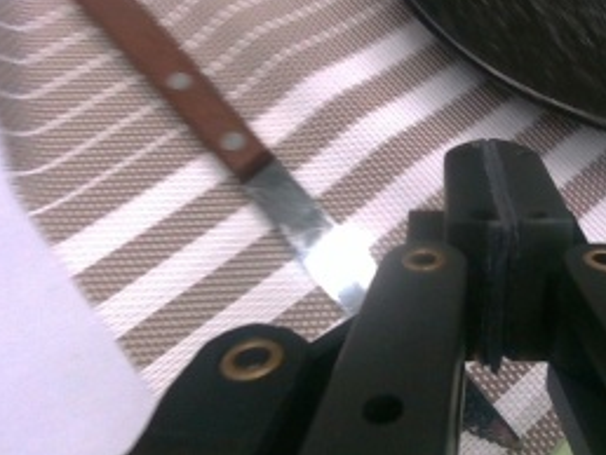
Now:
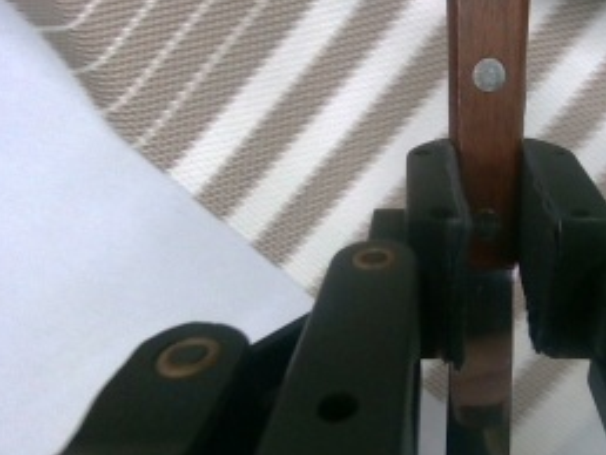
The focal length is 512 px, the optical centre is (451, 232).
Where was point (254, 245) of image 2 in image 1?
[124, 341]
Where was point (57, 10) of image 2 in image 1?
[15, 83]
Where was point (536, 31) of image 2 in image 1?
hidden
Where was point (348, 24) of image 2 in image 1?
[292, 136]
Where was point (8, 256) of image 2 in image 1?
out of view
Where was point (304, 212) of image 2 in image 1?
[192, 312]
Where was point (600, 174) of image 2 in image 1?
hidden
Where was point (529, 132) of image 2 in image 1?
hidden
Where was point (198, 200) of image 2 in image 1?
[79, 282]
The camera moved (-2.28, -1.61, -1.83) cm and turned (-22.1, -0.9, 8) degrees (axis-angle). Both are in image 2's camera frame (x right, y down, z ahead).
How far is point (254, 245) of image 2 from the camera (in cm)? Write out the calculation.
In image 1: (124, 341)
Lens distortion: small
Corrected for the turn = (124, 341) rotated by (22.1, 0.9, -8) degrees = (147, 184)
Parallax in x = 147 − 254 = -107 px
Pixels from centre = 147 − 451 = -304 px
Depth = (focal length × move right − pixels from centre × move ahead) ÷ parallax = (512 × (-2.28) − (-304) × (-1.83)) ÷ (-107) = (-1167.36 − 556.32) ÷ (-107) = -1723.68 ÷ (-107) = 16.1 cm
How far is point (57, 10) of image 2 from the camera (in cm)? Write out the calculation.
In image 1: (15, 83)
Lens distortion: small
Corrected for the turn = (15, 83) rotated by (22.1, 0.9, -8) degrees = (-86, -86)
Parallax in x = -86 − 57 = -143 px
Pixels from centre = -86 − 451 = -537 px
Depth = (focal length × move right − pixels from centre × move ahead) ÷ parallax = (512 × (-2.28) − (-537) × (-1.83)) ÷ (-143) = (-1167.36 − 982.71) ÷ (-143) = -2150.07 ÷ (-143) = 15.0 cm
